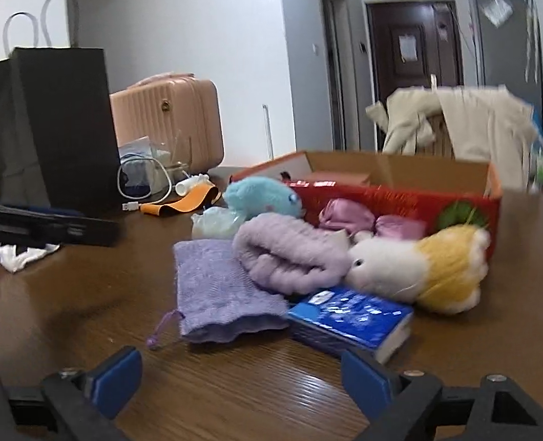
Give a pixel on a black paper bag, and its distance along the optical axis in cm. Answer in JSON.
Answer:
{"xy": [53, 129], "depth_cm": 52.8}

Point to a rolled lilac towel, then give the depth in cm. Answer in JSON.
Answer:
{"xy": [289, 257], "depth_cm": 29.8}

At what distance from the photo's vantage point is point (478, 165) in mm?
522

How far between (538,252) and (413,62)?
15.163ft

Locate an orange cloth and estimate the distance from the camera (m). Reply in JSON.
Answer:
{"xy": [186, 203], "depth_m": 0.632}

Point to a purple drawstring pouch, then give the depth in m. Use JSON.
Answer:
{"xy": [222, 293], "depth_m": 0.290}

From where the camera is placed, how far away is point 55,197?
52.8 centimetres

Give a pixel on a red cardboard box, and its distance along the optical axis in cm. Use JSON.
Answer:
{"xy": [396, 201], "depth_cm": 38.5}

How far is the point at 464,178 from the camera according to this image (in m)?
0.539

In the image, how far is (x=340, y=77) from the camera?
3954 millimetres

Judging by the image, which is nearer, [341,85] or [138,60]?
[138,60]

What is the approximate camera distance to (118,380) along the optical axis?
104 mm

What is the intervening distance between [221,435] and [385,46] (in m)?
5.005

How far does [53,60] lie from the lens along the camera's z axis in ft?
1.718

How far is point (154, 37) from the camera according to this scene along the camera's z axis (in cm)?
336.8

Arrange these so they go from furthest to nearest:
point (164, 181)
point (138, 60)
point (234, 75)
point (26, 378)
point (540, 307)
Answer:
point (138, 60) → point (234, 75) → point (164, 181) → point (540, 307) → point (26, 378)

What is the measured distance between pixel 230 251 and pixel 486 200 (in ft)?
0.846

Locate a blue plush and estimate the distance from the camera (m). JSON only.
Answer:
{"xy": [263, 198], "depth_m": 0.397}

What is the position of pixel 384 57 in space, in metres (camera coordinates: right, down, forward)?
(1.457, -2.098, 4.404)

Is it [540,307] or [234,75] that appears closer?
[540,307]

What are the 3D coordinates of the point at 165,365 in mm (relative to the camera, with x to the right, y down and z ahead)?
(-75, 101, 247)

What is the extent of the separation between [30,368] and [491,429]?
30.7 cm

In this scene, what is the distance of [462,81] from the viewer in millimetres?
3997
